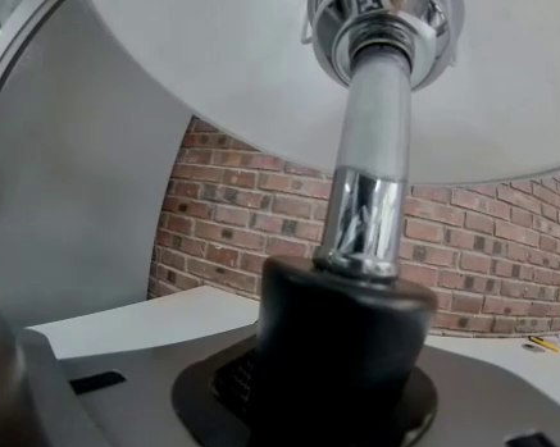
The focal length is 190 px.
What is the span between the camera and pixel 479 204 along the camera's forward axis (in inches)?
15.24

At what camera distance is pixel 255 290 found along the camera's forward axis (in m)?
0.527

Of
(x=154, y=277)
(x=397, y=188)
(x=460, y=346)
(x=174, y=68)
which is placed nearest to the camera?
(x=397, y=188)

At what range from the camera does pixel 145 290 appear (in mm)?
543

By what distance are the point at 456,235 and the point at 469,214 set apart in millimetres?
78

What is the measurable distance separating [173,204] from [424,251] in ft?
2.573

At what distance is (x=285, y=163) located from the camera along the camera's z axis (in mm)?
548

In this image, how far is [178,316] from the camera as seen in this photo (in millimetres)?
245

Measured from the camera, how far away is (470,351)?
199 millimetres

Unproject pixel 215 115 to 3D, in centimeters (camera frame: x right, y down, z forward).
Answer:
(-4.4, -7.1, 11.9)

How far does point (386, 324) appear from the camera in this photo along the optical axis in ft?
0.118

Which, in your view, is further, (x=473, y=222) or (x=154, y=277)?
(x=154, y=277)

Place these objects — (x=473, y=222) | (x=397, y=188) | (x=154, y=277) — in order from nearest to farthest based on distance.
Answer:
1. (x=397, y=188)
2. (x=473, y=222)
3. (x=154, y=277)

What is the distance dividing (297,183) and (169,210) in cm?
44.5

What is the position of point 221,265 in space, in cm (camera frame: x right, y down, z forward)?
(-17.5, 12.3, 56.2)

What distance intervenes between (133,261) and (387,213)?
2.101 feet

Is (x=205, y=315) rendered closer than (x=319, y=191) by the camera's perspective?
Yes

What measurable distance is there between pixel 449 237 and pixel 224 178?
0.675m

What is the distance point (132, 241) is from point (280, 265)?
1.954 feet

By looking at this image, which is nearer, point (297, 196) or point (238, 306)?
point (238, 306)

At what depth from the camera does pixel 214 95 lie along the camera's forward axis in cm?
10.9

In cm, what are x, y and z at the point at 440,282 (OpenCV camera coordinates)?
(42.1, 15.9, 40.0)

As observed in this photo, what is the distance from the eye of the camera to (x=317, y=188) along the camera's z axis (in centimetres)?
51.5
